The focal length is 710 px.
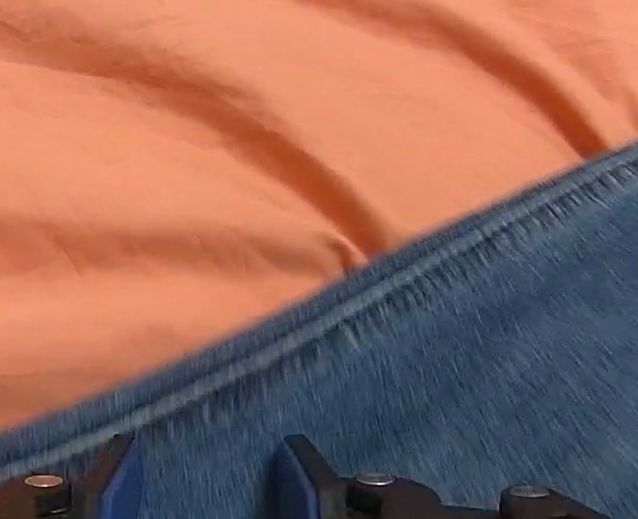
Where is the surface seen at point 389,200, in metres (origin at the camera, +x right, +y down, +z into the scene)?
(0.020, -0.017, 0.200)

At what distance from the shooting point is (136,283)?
17.7cm

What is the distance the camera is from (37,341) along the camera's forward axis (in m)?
0.16

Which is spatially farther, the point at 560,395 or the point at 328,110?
the point at 328,110

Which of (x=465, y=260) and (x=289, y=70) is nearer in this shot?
(x=465, y=260)

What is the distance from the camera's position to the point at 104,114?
0.692ft

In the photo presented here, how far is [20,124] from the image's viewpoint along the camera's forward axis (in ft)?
0.66

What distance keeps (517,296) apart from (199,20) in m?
0.15

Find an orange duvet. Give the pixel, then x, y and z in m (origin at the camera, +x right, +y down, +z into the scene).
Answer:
(63, 28), at (-0.091, -0.085, 0.235)

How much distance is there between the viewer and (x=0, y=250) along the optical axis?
0.17 meters

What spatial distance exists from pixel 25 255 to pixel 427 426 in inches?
4.39

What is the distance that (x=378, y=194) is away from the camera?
202 millimetres

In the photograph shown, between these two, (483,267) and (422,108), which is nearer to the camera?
(483,267)

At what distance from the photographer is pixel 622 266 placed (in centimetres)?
19.4

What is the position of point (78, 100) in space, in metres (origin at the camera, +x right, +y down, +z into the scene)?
(-0.076, -0.052, 0.213)

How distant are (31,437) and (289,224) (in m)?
0.09

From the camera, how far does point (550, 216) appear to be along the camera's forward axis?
0.19m

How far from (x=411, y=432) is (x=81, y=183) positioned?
11.4cm
